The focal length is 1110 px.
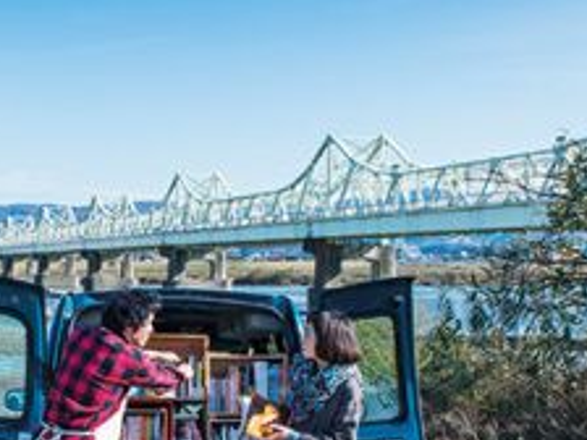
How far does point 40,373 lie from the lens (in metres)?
5.57

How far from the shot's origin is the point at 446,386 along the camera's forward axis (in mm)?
13710

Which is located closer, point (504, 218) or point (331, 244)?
point (504, 218)

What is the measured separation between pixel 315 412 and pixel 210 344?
6.29 ft

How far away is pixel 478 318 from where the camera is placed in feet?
47.7

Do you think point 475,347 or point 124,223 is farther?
point 124,223

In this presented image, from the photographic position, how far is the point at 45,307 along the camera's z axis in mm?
5626

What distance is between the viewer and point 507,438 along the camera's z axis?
12544mm

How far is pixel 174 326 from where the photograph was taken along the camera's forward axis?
692 cm

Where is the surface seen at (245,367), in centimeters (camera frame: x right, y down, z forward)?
(-27, 84, 629)

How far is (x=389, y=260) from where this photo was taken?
39097 millimetres

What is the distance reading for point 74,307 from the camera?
19.1ft

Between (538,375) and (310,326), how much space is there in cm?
854

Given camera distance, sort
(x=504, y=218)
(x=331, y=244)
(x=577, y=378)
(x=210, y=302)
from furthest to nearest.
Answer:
(x=331, y=244) → (x=504, y=218) → (x=577, y=378) → (x=210, y=302)

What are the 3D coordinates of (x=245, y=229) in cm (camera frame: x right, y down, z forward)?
(-214, 42, 4871)

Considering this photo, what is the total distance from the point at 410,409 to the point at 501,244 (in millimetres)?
9920

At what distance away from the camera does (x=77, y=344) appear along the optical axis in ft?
16.3

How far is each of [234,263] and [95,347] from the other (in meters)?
75.2

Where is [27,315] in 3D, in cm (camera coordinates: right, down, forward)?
(-138, 49, 564)

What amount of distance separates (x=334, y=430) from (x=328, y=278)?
39.0m

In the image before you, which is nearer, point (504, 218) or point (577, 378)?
point (577, 378)

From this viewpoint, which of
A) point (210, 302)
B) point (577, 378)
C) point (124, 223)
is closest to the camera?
point (210, 302)

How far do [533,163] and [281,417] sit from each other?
982 inches
